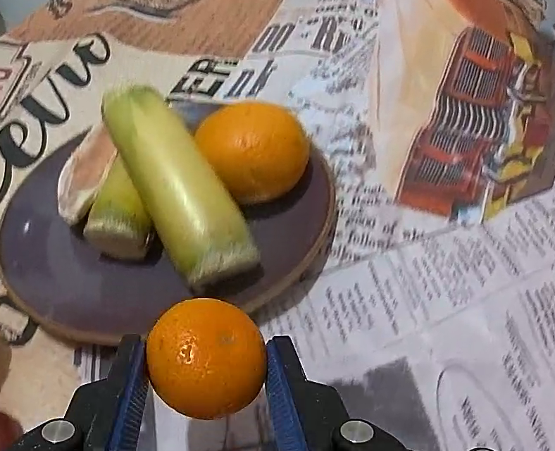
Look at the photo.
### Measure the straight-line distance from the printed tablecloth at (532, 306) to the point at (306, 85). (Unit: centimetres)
22.7

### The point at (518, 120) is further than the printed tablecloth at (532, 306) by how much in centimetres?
10.5

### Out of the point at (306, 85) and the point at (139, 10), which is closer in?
point at (306, 85)

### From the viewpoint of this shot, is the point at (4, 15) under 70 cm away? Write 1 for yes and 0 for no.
0

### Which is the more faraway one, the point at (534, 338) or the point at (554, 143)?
point at (554, 143)

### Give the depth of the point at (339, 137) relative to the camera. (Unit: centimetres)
27.8

